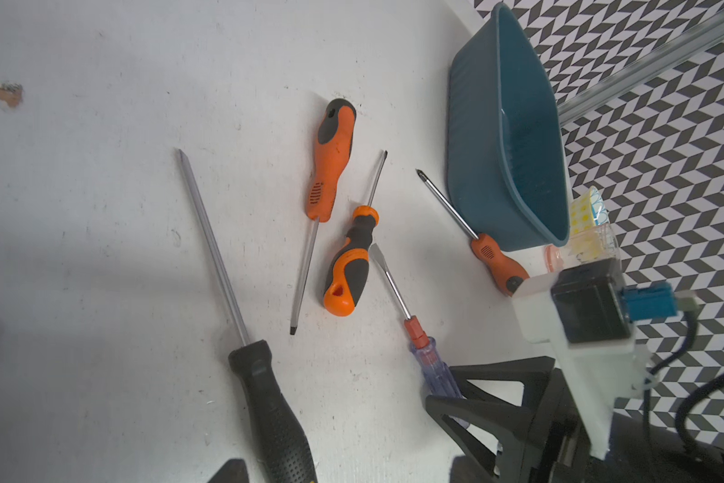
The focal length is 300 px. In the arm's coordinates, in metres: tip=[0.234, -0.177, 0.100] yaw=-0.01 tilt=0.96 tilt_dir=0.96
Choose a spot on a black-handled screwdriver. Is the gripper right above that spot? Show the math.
Black-handled screwdriver: pixel (274, 424)
Spot straight below the gripper: (229, 426)
Gap right in the image: about 0.014 m
Gap up in the image: about 0.002 m
Image right, in the arm's axes = (cos(yaw), sin(yaw)) = (cos(-0.01), sin(-0.01)) = (1.000, -0.010)
Image up, in the arm's axes = (-sin(yaw), cos(yaw)) = (0.010, 1.000)
Move = gap right * image right + gap up * image up = 0.014 * (1.000, -0.010) + 0.002 * (0.010, 1.000) = (0.014, 0.002) m
New position = tip + move = (0.234, -0.177) + (0.014, 0.002) = (0.248, -0.175) m
Distance to move = sqrt(0.014^2 + 0.002^2) = 0.014 m
Lined up (within 0.02 m)? 0.014 < 0.02, so yes
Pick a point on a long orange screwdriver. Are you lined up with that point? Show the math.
Long orange screwdriver: pixel (328, 164)
Spot straight below the gripper: (229, 426)
Gap right in the image: about 0.045 m
Gap up in the image: about 0.150 m
Image right, in the arm's axes = (cos(yaw), sin(yaw)) = (cos(-0.01), sin(-0.01)) = (1.000, -0.010)
Image up, in the arm's axes = (-sin(yaw), cos(yaw)) = (0.010, 1.000)
Move = gap right * image right + gap up * image up = 0.045 * (1.000, -0.010) + 0.150 * (0.010, 1.000) = (0.046, 0.150) m
New position = tip + move = (0.234, -0.177) + (0.046, 0.150) = (0.280, -0.027) m
Distance to move = sqrt(0.046^2 + 0.150^2) = 0.157 m
Lined up (within 0.02 m)? 0.157 >= 0.02, so no
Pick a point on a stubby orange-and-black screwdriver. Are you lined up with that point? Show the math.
Stubby orange-and-black screwdriver: pixel (349, 264)
Spot straight below the gripper: (229, 426)
Gap right in the image: about 0.061 m
Gap up in the image: about 0.088 m
Image right, in the arm's axes = (cos(yaw), sin(yaw)) = (cos(-0.01), sin(-0.01)) = (1.000, -0.010)
Image up, in the arm's axes = (-sin(yaw), cos(yaw)) = (0.010, 1.000)
Move = gap right * image right + gap up * image up = 0.061 * (1.000, -0.010) + 0.088 * (0.010, 1.000) = (0.062, 0.087) m
New position = tip + move = (0.234, -0.177) + (0.062, 0.087) = (0.296, -0.090) m
Distance to move = sqrt(0.062^2 + 0.087^2) = 0.107 m
Lined up (within 0.02 m)? 0.107 >= 0.02, so no
